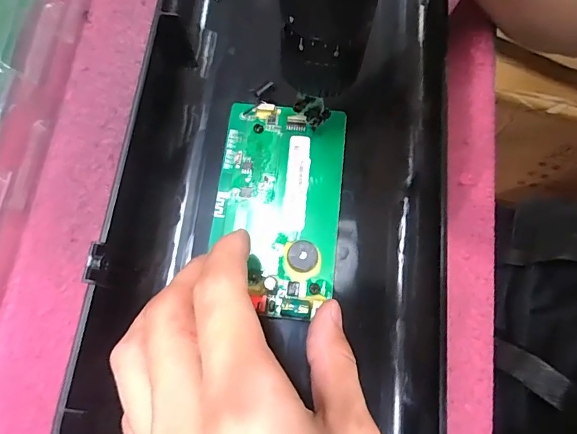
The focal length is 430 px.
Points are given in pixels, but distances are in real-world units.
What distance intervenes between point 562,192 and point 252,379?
2.364 ft

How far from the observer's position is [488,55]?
24.5 cm

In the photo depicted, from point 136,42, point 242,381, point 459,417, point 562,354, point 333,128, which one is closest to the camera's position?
point 242,381

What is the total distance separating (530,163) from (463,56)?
46.2cm

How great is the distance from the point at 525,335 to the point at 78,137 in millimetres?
371

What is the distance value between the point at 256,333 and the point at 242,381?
18 millimetres

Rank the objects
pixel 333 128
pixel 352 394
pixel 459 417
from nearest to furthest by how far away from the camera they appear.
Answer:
1. pixel 352 394
2. pixel 459 417
3. pixel 333 128

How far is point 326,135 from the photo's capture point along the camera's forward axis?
220mm

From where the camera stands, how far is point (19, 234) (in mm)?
215

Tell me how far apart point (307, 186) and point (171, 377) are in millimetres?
115

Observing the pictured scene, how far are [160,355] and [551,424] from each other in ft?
1.024

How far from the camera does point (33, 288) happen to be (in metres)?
0.209

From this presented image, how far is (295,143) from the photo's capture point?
0.220 meters

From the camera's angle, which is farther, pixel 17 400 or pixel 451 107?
pixel 451 107

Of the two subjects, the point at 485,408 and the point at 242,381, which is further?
the point at 485,408

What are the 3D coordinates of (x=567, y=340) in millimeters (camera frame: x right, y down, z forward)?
(219, 97, 336)

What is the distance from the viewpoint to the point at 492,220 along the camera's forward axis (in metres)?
0.215

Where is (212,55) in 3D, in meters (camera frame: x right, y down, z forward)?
(-0.043, -0.091, 0.243)

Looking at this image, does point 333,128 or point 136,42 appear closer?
point 333,128

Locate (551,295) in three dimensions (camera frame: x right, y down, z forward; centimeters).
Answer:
(22.3, 6.6, 36.1)

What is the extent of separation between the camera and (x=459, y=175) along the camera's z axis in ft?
0.725

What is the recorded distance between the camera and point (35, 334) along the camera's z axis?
20.3cm

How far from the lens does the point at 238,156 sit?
219 millimetres
